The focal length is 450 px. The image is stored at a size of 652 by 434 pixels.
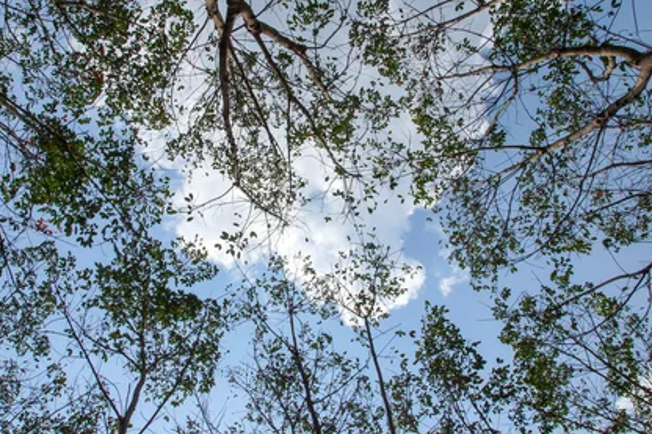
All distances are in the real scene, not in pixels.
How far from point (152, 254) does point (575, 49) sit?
748 cm

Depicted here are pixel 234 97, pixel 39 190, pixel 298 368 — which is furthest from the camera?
pixel 298 368

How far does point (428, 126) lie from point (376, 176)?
1.37 metres

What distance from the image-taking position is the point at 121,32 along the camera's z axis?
20.9ft

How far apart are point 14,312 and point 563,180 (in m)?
10.9

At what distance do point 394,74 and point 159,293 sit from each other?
620cm

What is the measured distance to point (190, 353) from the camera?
961 cm

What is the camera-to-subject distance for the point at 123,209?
545 cm

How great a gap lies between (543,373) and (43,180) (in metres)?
9.23

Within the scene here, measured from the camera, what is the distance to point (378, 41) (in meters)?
8.41

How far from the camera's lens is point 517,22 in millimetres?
7867

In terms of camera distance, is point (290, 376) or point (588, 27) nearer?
point (588, 27)

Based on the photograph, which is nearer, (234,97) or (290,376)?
(234,97)

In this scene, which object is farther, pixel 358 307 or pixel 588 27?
pixel 358 307

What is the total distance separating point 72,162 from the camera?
542 cm

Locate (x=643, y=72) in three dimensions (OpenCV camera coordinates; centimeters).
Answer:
(449, -205, 676)

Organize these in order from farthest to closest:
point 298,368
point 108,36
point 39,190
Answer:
point 298,368, point 108,36, point 39,190

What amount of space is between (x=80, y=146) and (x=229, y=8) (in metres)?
2.59

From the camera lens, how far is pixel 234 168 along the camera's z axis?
7.39m

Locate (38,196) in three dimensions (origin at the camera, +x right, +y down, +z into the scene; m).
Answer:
(-3.67, -0.26, 5.54)

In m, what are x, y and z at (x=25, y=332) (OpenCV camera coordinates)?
(-5.92, 2.28, 8.54)

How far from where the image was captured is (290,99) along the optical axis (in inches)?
284

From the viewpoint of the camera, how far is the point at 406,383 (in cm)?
974
